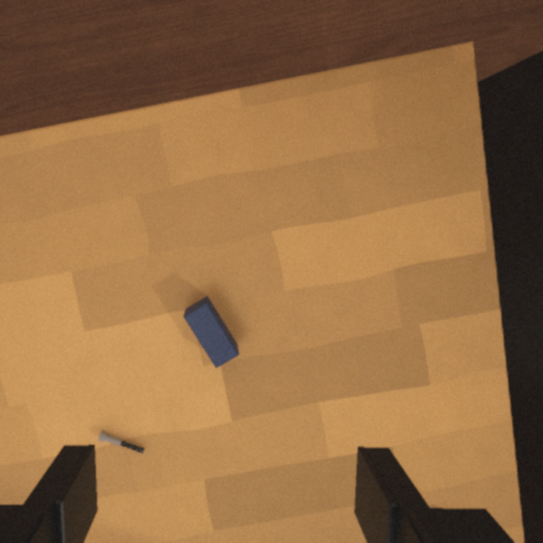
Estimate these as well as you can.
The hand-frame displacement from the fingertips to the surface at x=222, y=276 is 4 millimeters to the left, 28 millimeters up and 240 millimeters forward.
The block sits 211 millimeters from the gripper's fingertips.
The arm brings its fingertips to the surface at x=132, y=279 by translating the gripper 80 millimeters to the left, 25 millimeters up and 238 millimeters forward.
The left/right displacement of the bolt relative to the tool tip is 95 millimeters to the left.
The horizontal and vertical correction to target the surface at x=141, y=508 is 78 millimeters to the left and 189 millimeters down.
